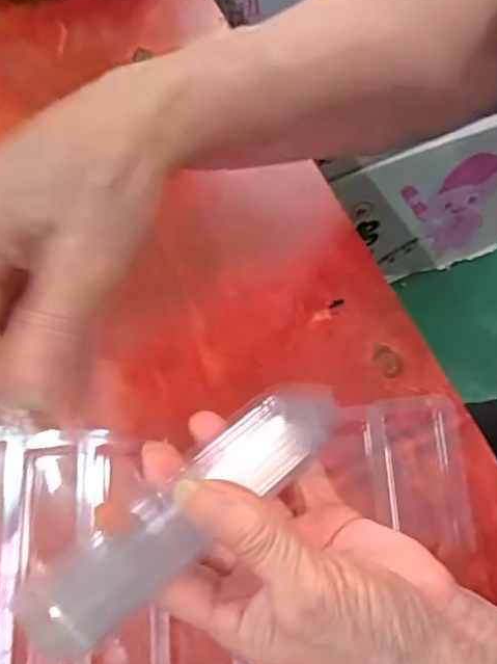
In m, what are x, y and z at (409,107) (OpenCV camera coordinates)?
(0.083, -0.103, 0.308)

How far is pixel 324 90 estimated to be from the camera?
28.4 cm

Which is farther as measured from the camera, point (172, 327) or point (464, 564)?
point (172, 327)

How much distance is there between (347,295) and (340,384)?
5.5cm

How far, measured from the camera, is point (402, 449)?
29.4 cm

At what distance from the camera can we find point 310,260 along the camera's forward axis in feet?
1.185

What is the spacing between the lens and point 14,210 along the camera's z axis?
0.239 metres

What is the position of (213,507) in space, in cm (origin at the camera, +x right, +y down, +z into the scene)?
(-1.0, 5.9, 18.8)

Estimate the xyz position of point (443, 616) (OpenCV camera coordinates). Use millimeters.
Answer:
(71, 103, 185)

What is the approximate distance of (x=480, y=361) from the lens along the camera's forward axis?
1.036m

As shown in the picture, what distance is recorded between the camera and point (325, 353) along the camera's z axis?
1.092 feet

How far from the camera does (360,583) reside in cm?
17.9

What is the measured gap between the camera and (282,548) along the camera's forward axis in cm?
18.7

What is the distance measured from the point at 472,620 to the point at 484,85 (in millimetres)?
263

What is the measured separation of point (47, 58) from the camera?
474 mm

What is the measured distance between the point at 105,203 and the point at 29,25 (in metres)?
0.301

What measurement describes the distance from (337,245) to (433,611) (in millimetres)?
229

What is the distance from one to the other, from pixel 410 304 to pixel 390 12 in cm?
85.5

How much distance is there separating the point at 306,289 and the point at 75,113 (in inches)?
5.81
